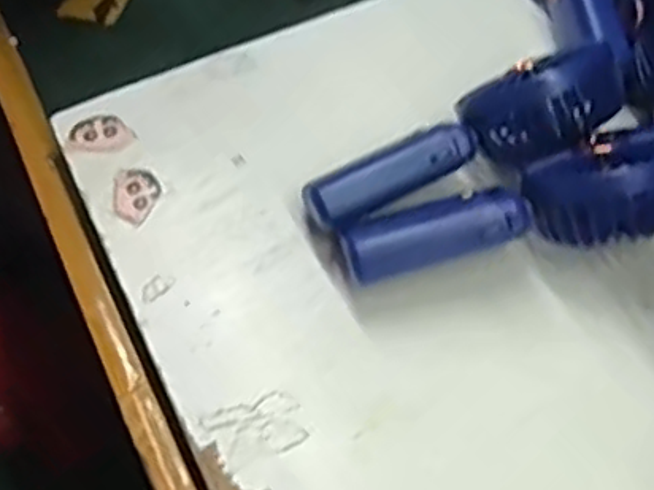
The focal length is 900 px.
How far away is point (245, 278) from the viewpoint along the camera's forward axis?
19.13 inches

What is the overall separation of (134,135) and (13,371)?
673 mm

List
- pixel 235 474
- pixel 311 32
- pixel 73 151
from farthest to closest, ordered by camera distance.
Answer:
pixel 311 32 → pixel 73 151 → pixel 235 474

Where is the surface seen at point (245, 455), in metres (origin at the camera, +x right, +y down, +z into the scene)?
(-0.039, 0.099, 0.430)

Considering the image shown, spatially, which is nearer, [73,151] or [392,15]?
[73,151]

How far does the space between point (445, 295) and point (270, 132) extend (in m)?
0.147

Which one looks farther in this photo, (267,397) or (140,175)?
(140,175)

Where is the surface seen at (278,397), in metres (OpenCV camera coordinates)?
(-0.024, 0.074, 0.446)

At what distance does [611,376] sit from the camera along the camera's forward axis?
0.457m

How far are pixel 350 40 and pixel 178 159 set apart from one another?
144 mm

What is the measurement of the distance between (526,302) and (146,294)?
20.0 cm

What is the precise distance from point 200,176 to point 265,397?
0.465ft

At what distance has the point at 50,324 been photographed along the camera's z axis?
3.641 feet

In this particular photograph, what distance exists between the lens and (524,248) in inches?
19.45

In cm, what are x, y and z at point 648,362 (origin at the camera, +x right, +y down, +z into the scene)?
(16.2, 5.9, 46.5)

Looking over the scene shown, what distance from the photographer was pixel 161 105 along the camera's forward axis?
21.85 inches

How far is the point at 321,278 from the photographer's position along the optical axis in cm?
48.5

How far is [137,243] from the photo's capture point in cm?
49.6

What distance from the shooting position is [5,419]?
1.123m

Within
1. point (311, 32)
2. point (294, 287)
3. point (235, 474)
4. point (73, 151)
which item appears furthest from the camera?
point (311, 32)

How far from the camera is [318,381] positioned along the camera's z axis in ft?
1.481

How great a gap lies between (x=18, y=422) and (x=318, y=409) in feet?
2.631

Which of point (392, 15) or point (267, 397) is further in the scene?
point (392, 15)
